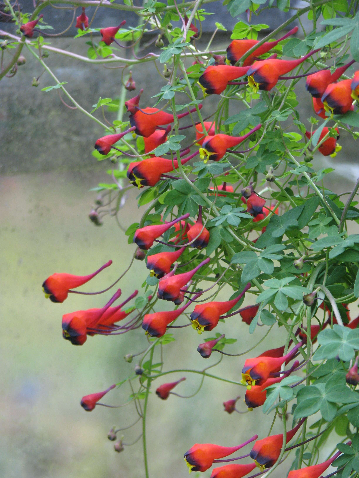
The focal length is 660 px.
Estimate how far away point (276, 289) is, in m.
0.217
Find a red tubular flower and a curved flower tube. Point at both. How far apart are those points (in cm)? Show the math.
Red tubular flower: pixel (150, 116), depth: about 24.4 cm
Curved flower tube: pixel (249, 44), depth: about 23.2 cm
Difference in the image plane: about 4.2 cm
Depth difference = 24.4 - 23.2 = 1.2 cm
Total distance = sqrt(difference in the image plane^2 + depth difference^2) = sqrt(4.2^2 + 1.2^2) = 4.4 cm
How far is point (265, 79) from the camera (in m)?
0.217
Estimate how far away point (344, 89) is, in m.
0.203
